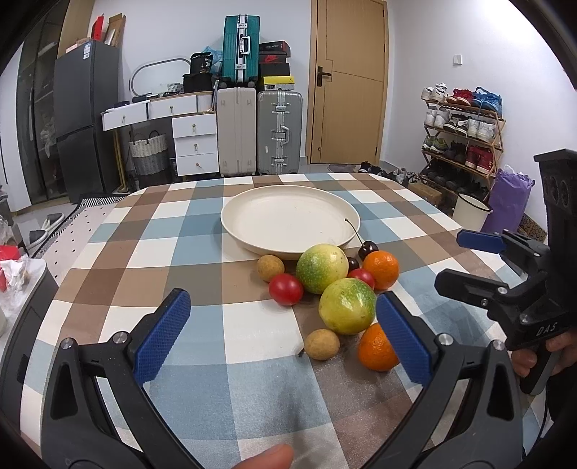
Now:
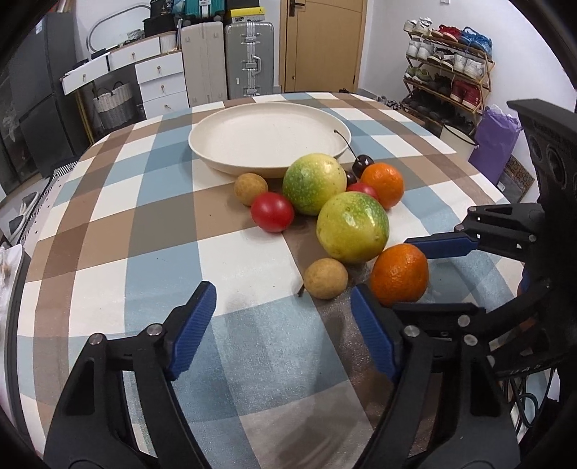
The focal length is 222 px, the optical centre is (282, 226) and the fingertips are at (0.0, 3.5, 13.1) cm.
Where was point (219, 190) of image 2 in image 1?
[244, 265]
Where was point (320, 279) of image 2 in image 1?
[316, 344]
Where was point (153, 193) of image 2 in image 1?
[186, 257]
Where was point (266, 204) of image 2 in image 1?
[281, 283]
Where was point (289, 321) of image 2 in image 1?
[289, 374]
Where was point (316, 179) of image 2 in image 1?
[322, 267]
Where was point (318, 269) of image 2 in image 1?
[315, 337]
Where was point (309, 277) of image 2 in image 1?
[308, 343]
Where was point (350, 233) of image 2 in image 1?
[342, 311]
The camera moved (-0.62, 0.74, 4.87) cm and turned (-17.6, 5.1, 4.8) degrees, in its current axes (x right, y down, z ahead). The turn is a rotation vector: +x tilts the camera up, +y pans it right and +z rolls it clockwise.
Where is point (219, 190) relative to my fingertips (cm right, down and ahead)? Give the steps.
Match in image 1: (244, 265)
Lens distortion: too large to triangulate
Depth by eye ~ 23.8 cm
Right of the camera ~ -7.0 cm
Down from the camera ~ -4.0 cm
Offset = (right, down, depth) - fingertips = (-7.0, -4.0, 23.8) - (0.0, 3.5, 13.1) = (-7.0, -7.5, 10.7) cm
Between the fingers? no
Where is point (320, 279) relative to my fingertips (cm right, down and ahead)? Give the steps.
Match in image 1: (316, 344)
Lens distortion: too large to triangulate
Depth by eye ~ 14.1 cm
Right of the camera = (x - centre x) * depth / focal length = (320 - 282) * 14.1 / 222 = 2.4 cm
Down from the camera = (y - centre y) * depth / focal length = (279 - 226) * 14.1 / 222 = 3.4 cm
Offset = (right, down, depth) - fingertips = (2.4, 3.4, 14.1) - (0.0, 3.5, 13.1) = (2.4, -0.1, 1.0) cm
Between the fingers? maybe
